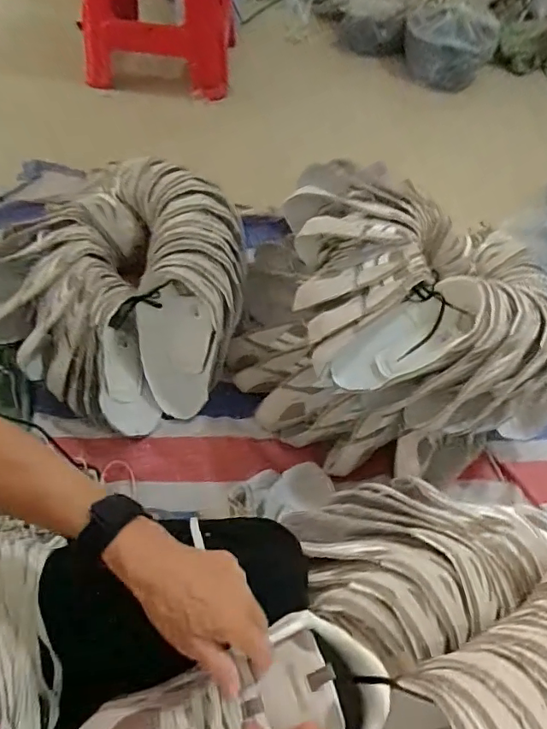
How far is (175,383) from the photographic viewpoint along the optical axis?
884 mm

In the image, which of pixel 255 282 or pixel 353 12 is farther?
pixel 353 12

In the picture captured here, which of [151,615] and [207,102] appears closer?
[151,615]

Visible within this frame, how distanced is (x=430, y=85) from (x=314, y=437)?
1.30 m

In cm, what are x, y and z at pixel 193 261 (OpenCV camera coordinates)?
(-13.1, -16.9, 85.9)

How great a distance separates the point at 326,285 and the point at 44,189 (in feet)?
2.44

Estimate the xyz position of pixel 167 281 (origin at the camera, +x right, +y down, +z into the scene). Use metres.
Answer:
(-0.177, -0.138, 0.871)

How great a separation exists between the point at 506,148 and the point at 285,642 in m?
1.74

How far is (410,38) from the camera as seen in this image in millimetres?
1624

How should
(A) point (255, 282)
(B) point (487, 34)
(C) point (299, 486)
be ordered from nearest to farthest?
(C) point (299, 486)
(A) point (255, 282)
(B) point (487, 34)

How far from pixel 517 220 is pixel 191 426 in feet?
2.83

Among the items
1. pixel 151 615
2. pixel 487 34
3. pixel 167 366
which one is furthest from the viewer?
pixel 487 34

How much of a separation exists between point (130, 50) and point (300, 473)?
1.31m

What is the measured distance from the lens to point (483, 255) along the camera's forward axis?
35.43 inches

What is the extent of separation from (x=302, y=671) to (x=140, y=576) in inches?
5.98

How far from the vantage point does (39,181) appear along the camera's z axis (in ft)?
3.80

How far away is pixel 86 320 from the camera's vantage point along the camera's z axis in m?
0.84

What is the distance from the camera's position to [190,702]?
400 mm

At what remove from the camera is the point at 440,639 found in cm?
51.1

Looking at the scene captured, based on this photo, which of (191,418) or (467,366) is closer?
(467,366)

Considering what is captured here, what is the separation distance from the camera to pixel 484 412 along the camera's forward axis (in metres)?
0.77

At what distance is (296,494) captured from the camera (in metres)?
0.80

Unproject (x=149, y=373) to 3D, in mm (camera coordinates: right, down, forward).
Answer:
(-211, 14, 893)
